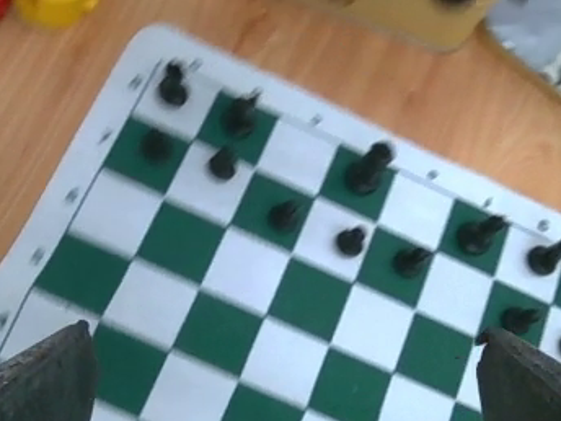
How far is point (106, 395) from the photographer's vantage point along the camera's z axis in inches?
13.28

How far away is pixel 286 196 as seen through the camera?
0.391 meters

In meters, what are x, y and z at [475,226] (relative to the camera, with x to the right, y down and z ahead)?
(0.110, 0.009, 0.395)

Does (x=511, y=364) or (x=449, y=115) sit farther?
(x=449, y=115)

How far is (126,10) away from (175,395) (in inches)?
8.65

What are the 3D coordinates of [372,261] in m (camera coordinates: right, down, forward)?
(0.051, 0.029, 0.387)

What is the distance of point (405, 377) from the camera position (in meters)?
0.367

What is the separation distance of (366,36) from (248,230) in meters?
0.148

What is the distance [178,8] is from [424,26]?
0.145 meters

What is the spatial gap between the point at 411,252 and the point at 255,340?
9.9 cm

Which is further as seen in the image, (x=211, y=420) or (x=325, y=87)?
(x=325, y=87)

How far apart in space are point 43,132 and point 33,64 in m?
0.041

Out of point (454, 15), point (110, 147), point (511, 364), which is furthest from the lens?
point (454, 15)

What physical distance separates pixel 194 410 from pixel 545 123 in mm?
276

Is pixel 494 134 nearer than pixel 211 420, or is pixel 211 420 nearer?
pixel 211 420

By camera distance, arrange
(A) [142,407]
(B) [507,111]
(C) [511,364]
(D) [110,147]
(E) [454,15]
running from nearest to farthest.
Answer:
1. (C) [511,364]
2. (A) [142,407]
3. (D) [110,147]
4. (E) [454,15]
5. (B) [507,111]

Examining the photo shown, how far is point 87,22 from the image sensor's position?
1.333 feet

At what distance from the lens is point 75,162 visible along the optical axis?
0.375 metres

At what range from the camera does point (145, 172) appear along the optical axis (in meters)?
0.381

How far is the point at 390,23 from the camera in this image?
16.97 inches

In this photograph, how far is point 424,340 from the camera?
1.236 feet

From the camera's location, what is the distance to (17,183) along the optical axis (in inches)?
14.43

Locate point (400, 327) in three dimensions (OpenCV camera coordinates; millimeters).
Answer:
(65, 63, 377)
